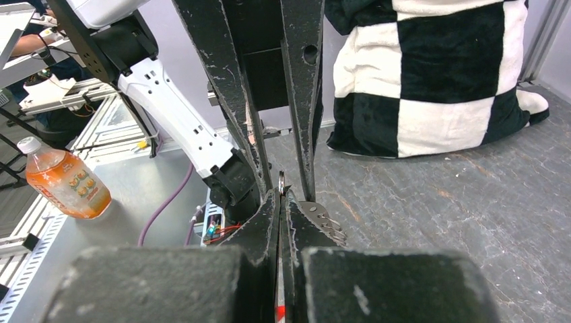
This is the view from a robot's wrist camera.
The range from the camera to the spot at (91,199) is 613 mm.
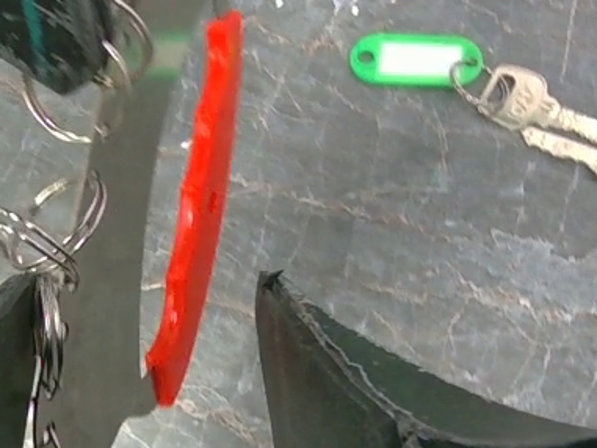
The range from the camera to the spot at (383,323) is 249 mm.
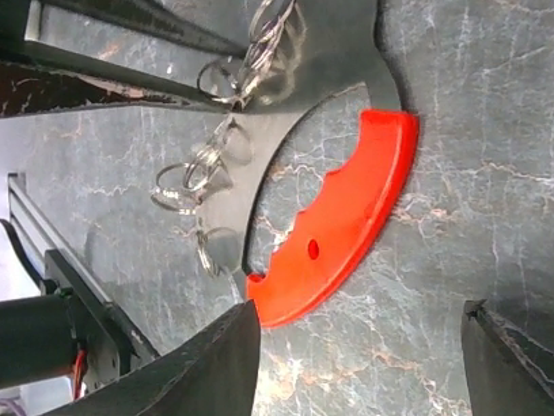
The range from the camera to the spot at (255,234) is 242 mm.
